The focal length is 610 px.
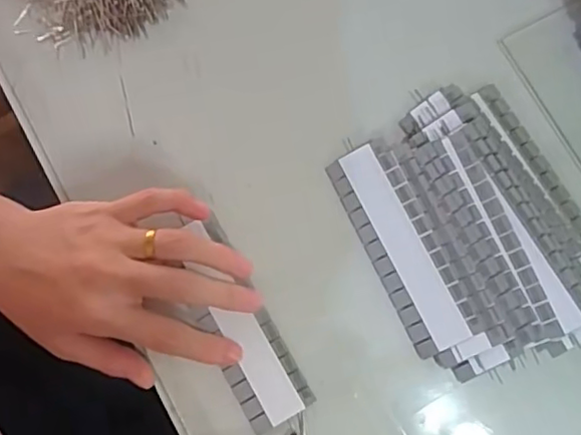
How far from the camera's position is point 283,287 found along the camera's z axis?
0.361 metres

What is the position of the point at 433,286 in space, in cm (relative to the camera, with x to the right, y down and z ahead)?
(8.2, 3.9, 34.5)

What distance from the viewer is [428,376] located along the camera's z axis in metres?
0.342

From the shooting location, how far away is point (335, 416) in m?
0.342

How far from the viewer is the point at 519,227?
1.093 ft

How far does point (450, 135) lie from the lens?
345 millimetres

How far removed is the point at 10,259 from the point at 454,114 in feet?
0.852

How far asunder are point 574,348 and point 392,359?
0.331 feet

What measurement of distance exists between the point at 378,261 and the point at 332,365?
0.066m

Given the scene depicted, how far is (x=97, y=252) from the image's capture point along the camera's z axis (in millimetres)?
326

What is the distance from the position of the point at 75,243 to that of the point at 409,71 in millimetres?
221

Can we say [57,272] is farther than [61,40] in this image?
No

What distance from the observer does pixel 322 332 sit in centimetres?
35.3

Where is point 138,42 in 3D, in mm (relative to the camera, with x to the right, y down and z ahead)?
(-96, -111, 388)

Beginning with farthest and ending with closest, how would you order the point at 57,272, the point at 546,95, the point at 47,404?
the point at 47,404 > the point at 546,95 > the point at 57,272

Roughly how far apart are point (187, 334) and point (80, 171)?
120 mm

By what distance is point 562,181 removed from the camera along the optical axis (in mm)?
360

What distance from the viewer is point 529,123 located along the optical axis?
36.5 cm

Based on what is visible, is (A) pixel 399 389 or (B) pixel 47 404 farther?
(B) pixel 47 404

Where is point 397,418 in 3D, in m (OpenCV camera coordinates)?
(0.060, 0.113, 0.339)

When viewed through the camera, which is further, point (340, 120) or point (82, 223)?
point (340, 120)

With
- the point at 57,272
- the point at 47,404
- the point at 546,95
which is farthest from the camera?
the point at 47,404

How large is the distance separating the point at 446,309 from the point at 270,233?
112 millimetres
